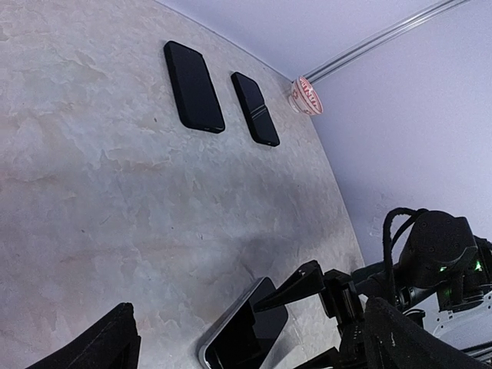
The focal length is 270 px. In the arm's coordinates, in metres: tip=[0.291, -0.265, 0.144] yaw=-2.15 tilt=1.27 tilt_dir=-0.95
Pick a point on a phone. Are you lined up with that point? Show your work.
Phone: at (241, 344)
Going straight down, the gripper lands at: (110, 327)
Error right in the image ≈ 0.140 m
Error up in the image ≈ 0.002 m
Image right, in the arm's axes = (cos(yaw), sin(yaw)) = (cos(-2.15), sin(-2.15)) = (-0.547, -0.837)
Image up, in the arm's axes = (-sin(yaw), cos(yaw)) = (0.837, -0.547)
Move = error right · image right + error up · image up = 0.140 · (-0.547, -0.837) + 0.002 · (0.837, -0.547) = (-0.075, -0.118) m
New position = tip + move = (0.291, -0.265) + (-0.075, -0.118) = (0.216, -0.383) m
Length of the move = √((-0.075)² + (-0.118)²) = 0.140 m
Lined up (within 0.02 m)? 0.140 ≥ 0.02, so no
